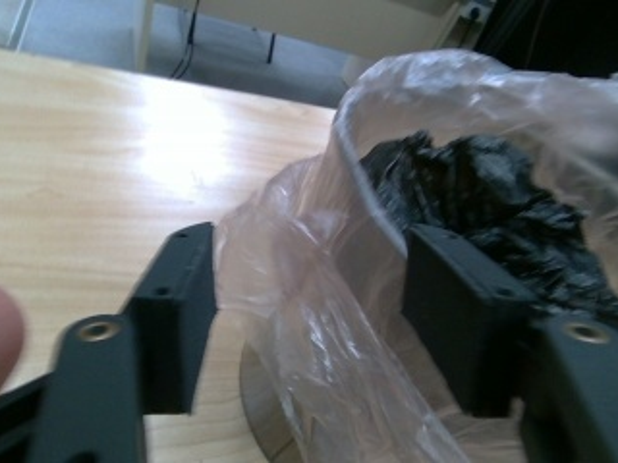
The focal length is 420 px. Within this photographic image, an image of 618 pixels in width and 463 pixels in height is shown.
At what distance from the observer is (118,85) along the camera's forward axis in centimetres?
39.2

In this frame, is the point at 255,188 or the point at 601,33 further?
the point at 601,33

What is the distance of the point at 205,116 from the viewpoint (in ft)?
1.354

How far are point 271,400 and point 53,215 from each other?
0.182 metres

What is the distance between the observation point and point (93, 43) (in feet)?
5.391

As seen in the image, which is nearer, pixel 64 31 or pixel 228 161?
pixel 228 161

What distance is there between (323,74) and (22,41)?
4.685 ft

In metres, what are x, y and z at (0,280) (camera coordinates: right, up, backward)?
(-0.171, -0.027, -0.217)

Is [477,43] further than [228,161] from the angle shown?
Yes

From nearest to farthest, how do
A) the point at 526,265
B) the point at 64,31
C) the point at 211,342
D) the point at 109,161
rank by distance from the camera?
1. the point at 526,265
2. the point at 211,342
3. the point at 109,161
4. the point at 64,31

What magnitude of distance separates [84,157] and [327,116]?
0.292 metres

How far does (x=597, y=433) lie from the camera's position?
0.050 metres

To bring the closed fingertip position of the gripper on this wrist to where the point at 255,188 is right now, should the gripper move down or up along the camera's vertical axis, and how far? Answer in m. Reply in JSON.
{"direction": "up", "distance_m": 0.045}

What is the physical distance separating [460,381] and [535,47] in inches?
60.71

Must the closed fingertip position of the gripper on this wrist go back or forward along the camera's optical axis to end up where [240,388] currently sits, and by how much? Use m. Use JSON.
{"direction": "forward", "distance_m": 0.118}

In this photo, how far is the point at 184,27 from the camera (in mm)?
2054

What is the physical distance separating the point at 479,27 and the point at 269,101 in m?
1.668

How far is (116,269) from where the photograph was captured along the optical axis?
0.826ft

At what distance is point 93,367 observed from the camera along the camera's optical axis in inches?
2.17

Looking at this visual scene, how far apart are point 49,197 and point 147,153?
92mm

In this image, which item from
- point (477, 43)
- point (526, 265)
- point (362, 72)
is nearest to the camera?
point (526, 265)

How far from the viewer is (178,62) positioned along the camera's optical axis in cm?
179.0

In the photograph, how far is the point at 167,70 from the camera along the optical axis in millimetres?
1710

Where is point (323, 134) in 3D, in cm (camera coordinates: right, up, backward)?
(1.5, 11.0, -47.8)

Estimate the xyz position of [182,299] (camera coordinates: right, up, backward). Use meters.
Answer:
(-0.021, -0.011, -0.068)

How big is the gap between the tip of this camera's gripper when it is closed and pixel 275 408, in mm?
148

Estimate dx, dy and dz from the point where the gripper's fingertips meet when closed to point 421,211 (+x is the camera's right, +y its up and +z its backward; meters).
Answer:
(0.043, 0.015, -0.053)
